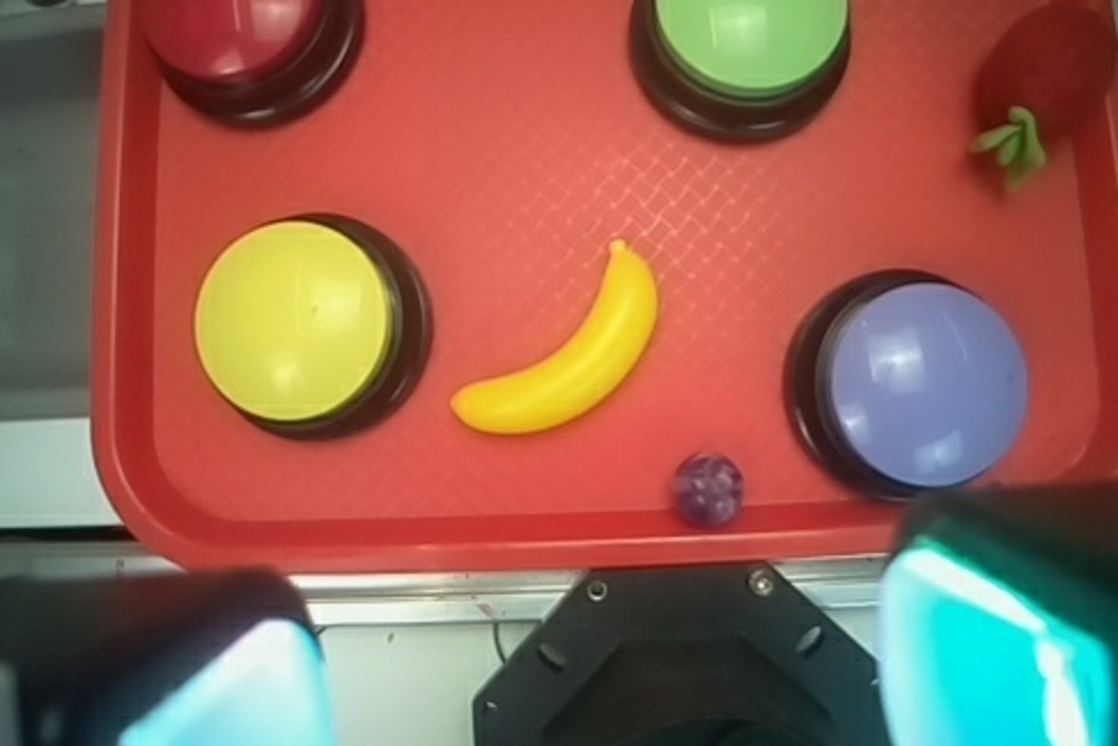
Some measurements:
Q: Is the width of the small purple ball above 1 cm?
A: yes
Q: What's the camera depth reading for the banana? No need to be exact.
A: roughly 28 cm
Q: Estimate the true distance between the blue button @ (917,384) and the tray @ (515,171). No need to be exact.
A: roughly 17 cm
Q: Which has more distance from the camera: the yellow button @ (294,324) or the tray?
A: the tray
